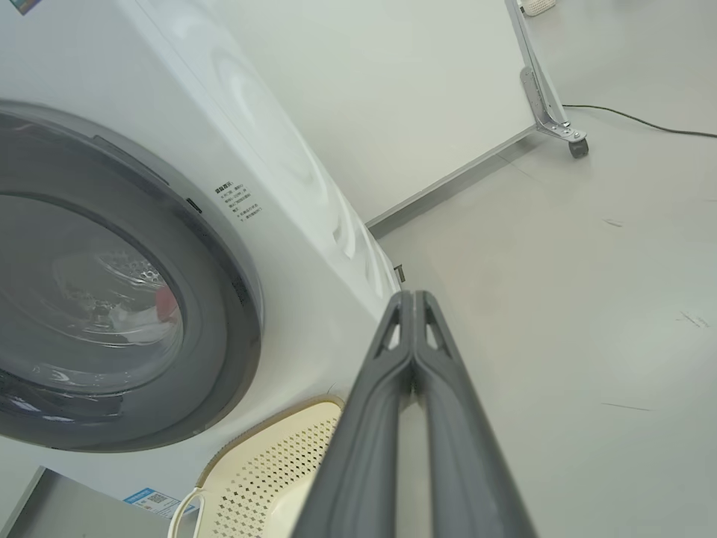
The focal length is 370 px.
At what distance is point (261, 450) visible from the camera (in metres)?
0.593

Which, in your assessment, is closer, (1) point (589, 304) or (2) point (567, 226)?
(1) point (589, 304)

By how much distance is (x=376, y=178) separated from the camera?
1038mm

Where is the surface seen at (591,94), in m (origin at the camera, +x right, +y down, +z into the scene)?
(0.749, -0.565, 1.129)

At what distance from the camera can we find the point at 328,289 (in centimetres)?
48.8

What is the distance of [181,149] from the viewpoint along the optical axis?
0.403m

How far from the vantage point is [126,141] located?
15.86 inches

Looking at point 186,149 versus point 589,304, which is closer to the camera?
point 186,149

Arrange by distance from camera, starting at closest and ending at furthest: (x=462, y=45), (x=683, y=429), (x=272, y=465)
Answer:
(x=683, y=429)
(x=272, y=465)
(x=462, y=45)

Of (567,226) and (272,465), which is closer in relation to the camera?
(272,465)

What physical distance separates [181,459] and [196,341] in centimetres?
27.7

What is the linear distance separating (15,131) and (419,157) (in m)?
0.840

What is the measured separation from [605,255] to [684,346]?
231 millimetres

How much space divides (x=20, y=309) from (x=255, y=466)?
0.405 metres

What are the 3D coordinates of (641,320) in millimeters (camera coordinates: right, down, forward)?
(418, 75, 490)

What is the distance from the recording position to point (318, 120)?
3.147ft

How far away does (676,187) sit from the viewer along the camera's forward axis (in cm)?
63.8

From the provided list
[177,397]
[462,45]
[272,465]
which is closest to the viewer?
[177,397]

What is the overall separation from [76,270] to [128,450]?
0.885ft

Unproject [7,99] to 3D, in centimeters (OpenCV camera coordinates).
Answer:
(-33.4, -16.1, 37.7)

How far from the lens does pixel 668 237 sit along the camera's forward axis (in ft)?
1.865

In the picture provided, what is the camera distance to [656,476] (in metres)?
0.348

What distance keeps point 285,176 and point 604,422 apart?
523 mm
